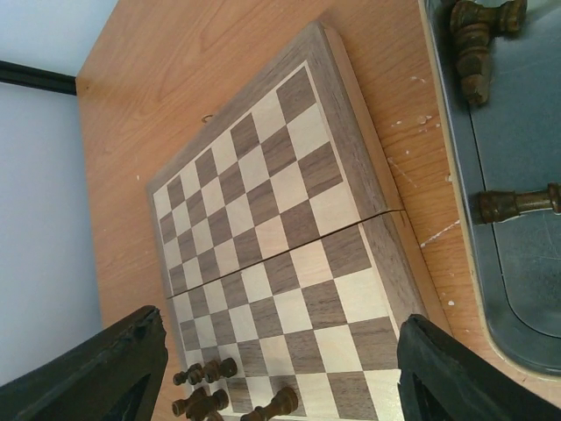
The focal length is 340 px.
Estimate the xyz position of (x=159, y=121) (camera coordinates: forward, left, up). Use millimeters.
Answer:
(439, 154, 112)

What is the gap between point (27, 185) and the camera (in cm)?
63.1

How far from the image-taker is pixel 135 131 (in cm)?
49.2

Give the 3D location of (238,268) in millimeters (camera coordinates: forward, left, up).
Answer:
(296, 36, -52)

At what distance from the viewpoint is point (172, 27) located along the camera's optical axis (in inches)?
16.32

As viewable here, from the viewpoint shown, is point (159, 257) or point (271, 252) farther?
point (159, 257)

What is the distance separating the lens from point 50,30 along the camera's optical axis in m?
0.584

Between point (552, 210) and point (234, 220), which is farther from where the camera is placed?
point (234, 220)

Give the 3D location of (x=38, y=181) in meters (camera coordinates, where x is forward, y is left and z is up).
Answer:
(0.645, 0.460, 0.053)

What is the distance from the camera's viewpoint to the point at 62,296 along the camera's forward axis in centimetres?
62.1

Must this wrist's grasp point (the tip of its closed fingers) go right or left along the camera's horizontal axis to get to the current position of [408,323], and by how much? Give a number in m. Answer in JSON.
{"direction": "right", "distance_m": 0.032}

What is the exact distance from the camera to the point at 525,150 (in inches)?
6.72

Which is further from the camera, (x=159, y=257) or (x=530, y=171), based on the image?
(x=159, y=257)

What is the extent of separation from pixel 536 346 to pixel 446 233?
70 millimetres

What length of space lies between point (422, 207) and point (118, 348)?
0.621 feet

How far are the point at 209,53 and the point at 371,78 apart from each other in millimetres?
204

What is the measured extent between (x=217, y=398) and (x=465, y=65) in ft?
1.044

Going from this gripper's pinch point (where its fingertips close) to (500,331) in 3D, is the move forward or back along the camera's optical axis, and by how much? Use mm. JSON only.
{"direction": "forward", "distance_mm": 48}

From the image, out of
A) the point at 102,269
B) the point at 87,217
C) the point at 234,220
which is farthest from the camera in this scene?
the point at 87,217

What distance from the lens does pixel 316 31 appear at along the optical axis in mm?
234

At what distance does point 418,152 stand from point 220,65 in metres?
0.230

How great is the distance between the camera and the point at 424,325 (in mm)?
80

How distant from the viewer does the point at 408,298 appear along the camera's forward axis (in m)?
0.193

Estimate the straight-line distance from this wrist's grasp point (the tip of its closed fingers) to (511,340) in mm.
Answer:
110

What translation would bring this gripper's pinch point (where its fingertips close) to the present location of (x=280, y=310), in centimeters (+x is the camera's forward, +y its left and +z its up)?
(16.8, 0.2, -4.5)

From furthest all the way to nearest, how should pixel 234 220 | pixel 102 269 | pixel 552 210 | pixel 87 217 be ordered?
pixel 87 217, pixel 102 269, pixel 234 220, pixel 552 210

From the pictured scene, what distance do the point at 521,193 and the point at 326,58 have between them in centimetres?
14.2
